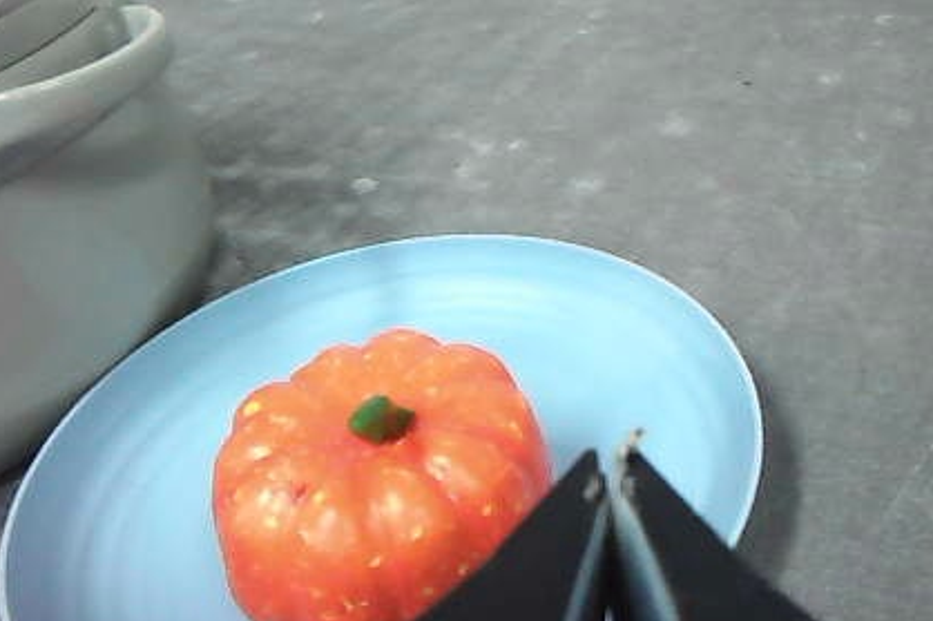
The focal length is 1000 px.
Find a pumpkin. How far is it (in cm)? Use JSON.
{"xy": [376, 488], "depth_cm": 21.9}
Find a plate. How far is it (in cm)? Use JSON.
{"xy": [617, 338], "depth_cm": 32.7}
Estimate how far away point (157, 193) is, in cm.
32.0
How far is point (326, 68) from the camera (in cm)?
56.2
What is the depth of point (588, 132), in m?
0.472
